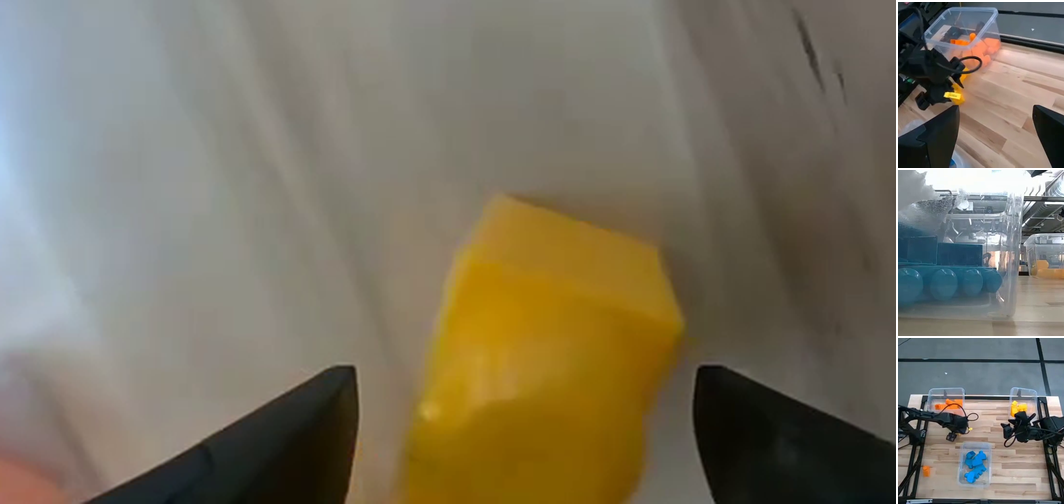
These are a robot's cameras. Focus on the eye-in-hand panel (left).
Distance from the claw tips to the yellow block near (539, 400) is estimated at 2.4 centimetres.
